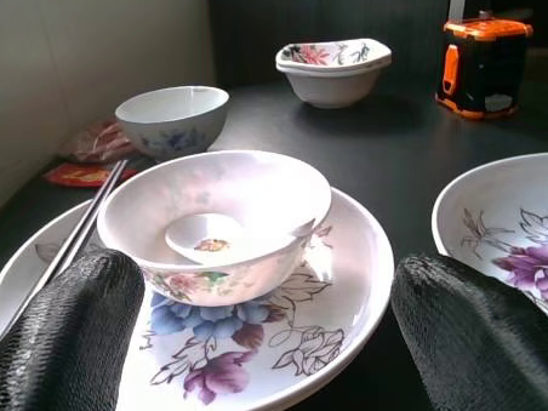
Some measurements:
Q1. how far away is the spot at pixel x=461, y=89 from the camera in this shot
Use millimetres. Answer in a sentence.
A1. The spot at pixel x=461, y=89 is at a depth of 533mm.

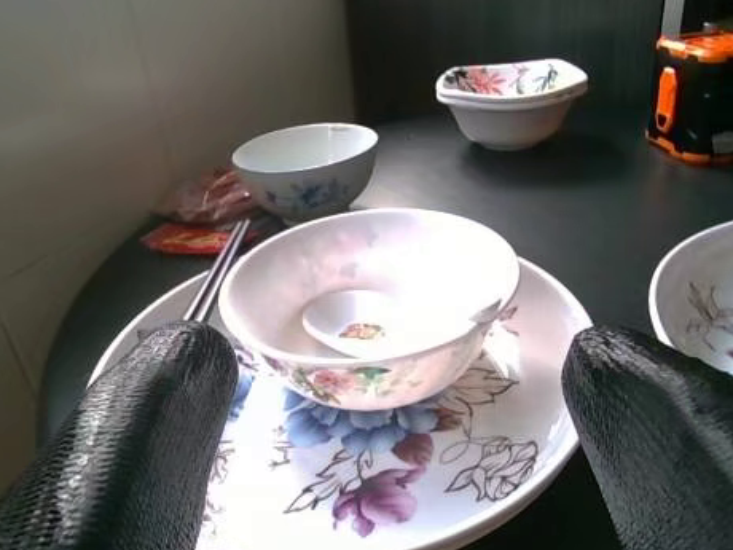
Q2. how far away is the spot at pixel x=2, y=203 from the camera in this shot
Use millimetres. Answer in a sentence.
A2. The spot at pixel x=2, y=203 is at a depth of 430mm.

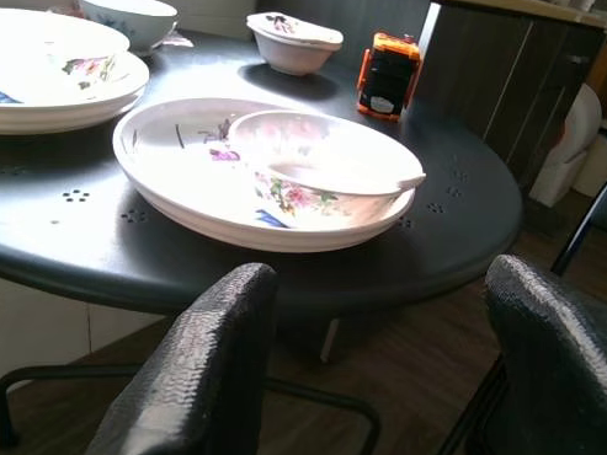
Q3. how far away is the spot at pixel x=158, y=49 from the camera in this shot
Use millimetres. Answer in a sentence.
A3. The spot at pixel x=158, y=49 is at a depth of 693mm.

